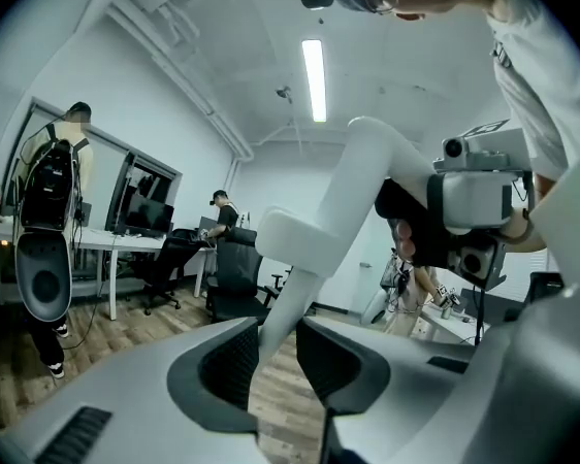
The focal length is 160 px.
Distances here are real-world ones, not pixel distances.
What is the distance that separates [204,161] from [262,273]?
2.461 metres

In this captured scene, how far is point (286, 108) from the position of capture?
254.1 centimetres

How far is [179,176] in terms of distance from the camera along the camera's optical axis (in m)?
2.064

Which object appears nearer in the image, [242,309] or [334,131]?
[242,309]

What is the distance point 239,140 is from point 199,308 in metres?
3.006

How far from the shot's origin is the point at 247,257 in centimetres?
158.6

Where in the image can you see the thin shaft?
(274,311)

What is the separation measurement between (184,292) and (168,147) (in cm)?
217.2

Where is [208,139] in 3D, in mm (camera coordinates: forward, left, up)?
(2401, 1444, 1707)

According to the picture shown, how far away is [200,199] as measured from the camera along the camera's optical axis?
256.8 cm

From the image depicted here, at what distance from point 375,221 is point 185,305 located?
3.441 metres

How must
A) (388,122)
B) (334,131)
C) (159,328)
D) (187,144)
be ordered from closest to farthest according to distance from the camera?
(159,328) < (187,144) < (388,122) < (334,131)

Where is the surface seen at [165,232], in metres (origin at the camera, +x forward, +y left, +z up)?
(1.741, 1.675, 0.014)

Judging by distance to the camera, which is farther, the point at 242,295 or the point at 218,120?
the point at 218,120

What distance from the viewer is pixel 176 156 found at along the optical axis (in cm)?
189.5

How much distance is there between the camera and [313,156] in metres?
3.270

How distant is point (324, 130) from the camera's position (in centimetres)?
302.0

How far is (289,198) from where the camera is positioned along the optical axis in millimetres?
3220
